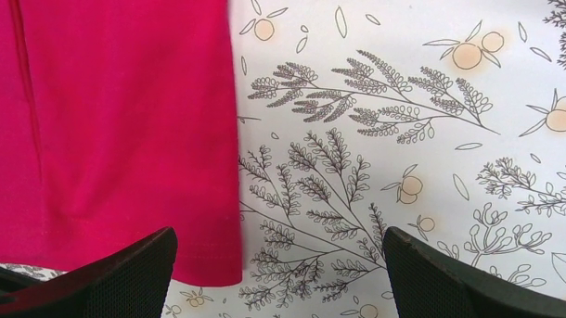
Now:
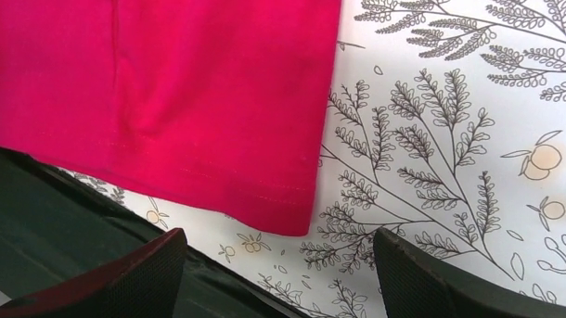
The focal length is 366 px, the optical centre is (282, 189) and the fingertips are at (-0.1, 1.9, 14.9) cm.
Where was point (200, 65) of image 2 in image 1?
[122, 150]
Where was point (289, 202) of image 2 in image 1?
[220, 256]
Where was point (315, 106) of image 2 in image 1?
[229, 170]
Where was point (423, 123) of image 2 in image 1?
[318, 173]
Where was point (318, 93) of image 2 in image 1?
[229, 159]
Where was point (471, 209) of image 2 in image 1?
[369, 234]
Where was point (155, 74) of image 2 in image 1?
[80, 163]
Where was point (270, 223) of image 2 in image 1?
[207, 278]
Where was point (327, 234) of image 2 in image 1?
[259, 276]
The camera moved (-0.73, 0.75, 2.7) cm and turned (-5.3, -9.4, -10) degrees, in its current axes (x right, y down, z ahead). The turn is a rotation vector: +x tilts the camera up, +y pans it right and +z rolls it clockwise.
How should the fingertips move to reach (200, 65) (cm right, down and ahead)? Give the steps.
Same point in image 1: (122, 150)
Lens distortion: small
Corrected for the turn = (122, 150) rotated by (5.3, 9.4, 10) degrees = (199, 97)
Parallax in y = 97 - 65 = 32 px
Pixels from centre = 97 - 189 = -92 px
Depth = (focal length × move down - pixels from centre × move ahead) / parallax = (366 × 0.75 - (-92) × 2.7) / 32 = (274.5 - (-248.4)) / 32 = 522.9 / 32 = 16.3 cm
Right of the camera = (x - centre x) × depth / focal length = (200 - 282) × 16.3 / 366 = -3.7 cm
Down from the camera = (y - centre y) × depth / focal length = (65 - 189) × 16.3 / 366 = -5.5 cm
From the fingertips = (right, down, depth) - fingertips = (-3.7, -5.5, 16.3) - (-0.1, 1.9, 14.9) = (-3.6, -7.4, 1.4) cm
Would closing now pinch that exact spot? no
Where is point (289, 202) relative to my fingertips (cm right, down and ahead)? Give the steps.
Same point in image 1: (220, 256)
Lens distortion: small
Corrected for the turn = (220, 256) rotated by (5.3, 9.4, 10) degrees = (273, 215)
Parallax in x = 273 - 289 = -16 px
Pixels from centre = 273 - 282 = -9 px
Depth = (focal length × move right - pixels from centre × move ahead) / parallax = (366 × (-0.73) - (-9) × 2.7) / (-16) = (-267.18 - (-24.3)) / (-16) = -242.88 / (-16) = 15.2 cm
Right of the camera = (x - centre x) × depth / focal length = (289 - 282) × 15.2 / 366 = 0.3 cm
Down from the camera = (y - centre y) × depth / focal length = (202 - 189) × 15.2 / 366 = 0.5 cm
From the fingertips = (right, down, depth) - fingertips = (0.3, 0.5, 15.2) - (-0.1, 1.9, 14.9) = (0.4, -1.4, 0.3) cm
Would closing now pinch that exact spot? maybe
